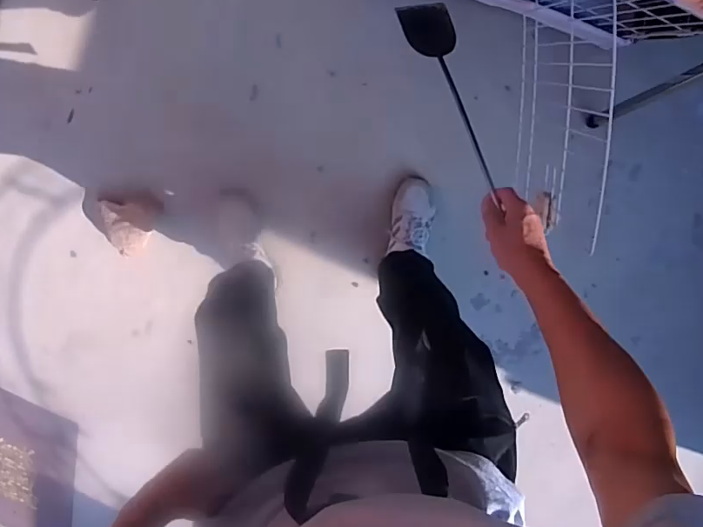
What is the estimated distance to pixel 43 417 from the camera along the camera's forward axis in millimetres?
1549

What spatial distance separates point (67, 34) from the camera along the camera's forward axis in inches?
44.28

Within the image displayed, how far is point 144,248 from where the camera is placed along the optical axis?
4.222ft

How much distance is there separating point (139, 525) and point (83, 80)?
112.2cm

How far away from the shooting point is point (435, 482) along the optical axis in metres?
0.476

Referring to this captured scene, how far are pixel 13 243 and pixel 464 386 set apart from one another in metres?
1.289

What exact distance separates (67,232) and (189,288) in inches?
14.52

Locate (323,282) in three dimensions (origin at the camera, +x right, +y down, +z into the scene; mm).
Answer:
(-71, 48, 1363)

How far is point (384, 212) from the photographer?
130.4cm

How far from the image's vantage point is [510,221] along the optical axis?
60.2 cm

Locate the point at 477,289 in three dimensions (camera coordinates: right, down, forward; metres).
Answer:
(0.324, 0.070, 1.354)

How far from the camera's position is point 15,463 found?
1612mm

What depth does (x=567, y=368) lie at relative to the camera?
0.476 meters

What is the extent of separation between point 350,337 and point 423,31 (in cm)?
84.5

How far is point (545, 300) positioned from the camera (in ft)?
1.728

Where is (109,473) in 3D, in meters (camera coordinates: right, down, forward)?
(-0.824, 0.759, 1.641)
